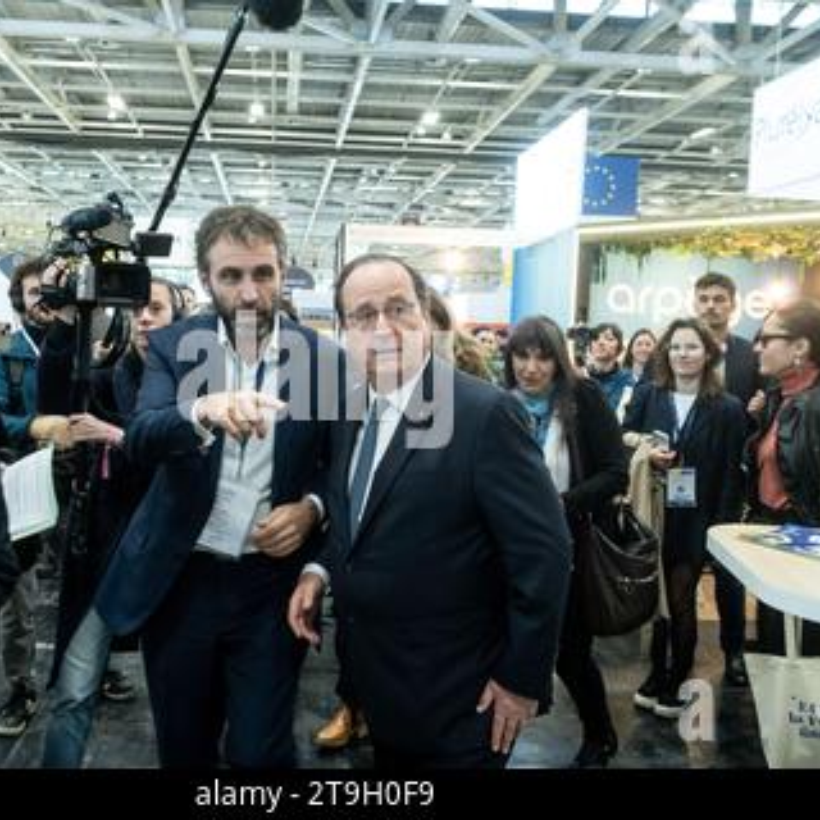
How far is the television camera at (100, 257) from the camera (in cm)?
184.4
